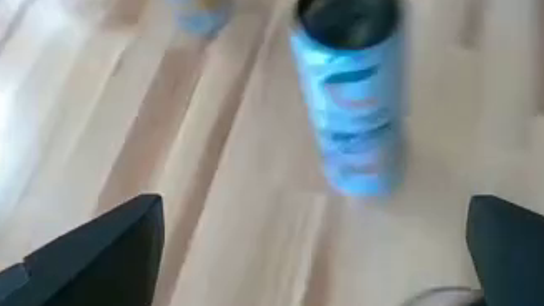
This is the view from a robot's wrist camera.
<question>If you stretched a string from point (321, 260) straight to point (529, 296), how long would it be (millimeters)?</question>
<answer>Around 281 millimeters.</answer>
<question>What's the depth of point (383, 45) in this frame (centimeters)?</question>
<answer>It's about 24.8 centimeters away.</answer>
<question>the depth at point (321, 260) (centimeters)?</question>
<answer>It's roughly 36.4 centimeters from the lens.</answer>
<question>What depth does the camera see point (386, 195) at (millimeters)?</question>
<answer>About 378 millimeters.</answer>
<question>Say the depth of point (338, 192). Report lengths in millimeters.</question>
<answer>The depth is 385 millimeters.</answer>
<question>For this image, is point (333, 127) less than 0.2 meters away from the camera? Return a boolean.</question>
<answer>false</answer>
